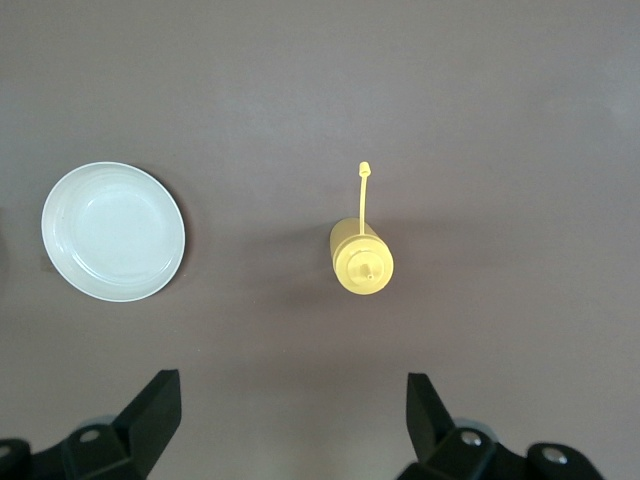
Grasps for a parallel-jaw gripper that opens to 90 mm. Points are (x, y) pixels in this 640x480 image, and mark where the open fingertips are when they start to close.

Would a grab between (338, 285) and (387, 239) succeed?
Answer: Yes

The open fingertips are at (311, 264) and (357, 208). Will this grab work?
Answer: No

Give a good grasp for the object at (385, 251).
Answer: [[329, 280], [397, 245]]

